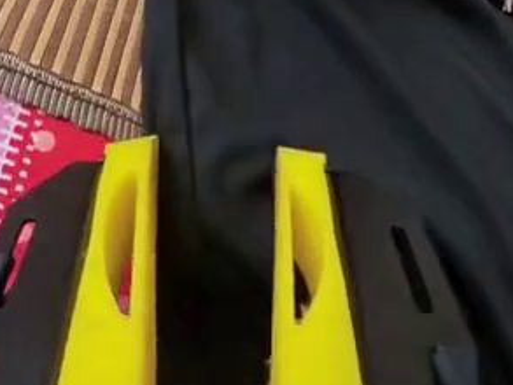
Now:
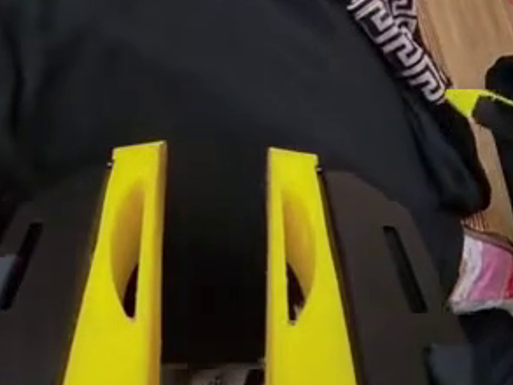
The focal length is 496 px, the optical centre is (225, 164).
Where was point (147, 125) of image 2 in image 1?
hidden
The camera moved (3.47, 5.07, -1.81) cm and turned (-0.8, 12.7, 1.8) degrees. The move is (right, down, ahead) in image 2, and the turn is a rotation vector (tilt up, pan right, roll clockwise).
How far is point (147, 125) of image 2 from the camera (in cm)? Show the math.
Same point in image 1: hidden, so can't triangulate
Depth by eye ≈ 22.4 cm
